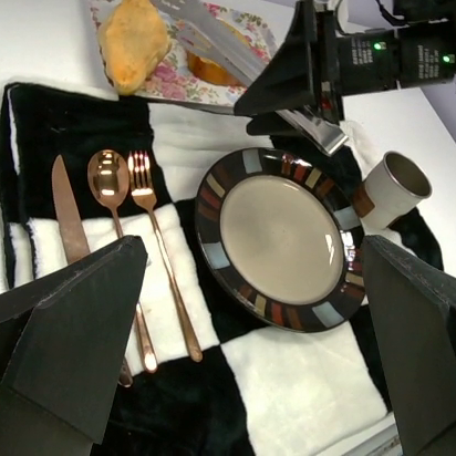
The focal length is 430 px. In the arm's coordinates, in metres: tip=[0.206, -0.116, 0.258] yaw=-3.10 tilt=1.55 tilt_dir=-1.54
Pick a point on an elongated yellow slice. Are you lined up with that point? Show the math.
Elongated yellow slice: at (132, 35)
Going straight down, the gripper lands at: (103, 394)
Error right in the picture ≈ -0.059 m (measured parallel to the ground, though from here the point appears right of the landing spot)
Error up in the picture ≈ 0.362 m
Picture right, in the arm's axes = (cos(yaw), sin(yaw)) = (cos(-3.10), sin(-3.10)) = (-0.999, -0.042)
Picture up, in the arm's axes = (-sin(yaw), cos(yaw)) = (0.042, -0.999)
Move = error right · picture right + error up · picture up = -0.059 · (-0.999, -0.042) + 0.362 · (0.042, -0.999) = (0.074, -0.359) m
New position = tip + move = (0.206, -0.116) + (0.074, -0.359) = (0.280, -0.475) m
Distance to move = √(0.074² + (-0.359)²) = 0.367 m
Lined up (within 0.02 m)? 0.367 ≥ 0.02, so no
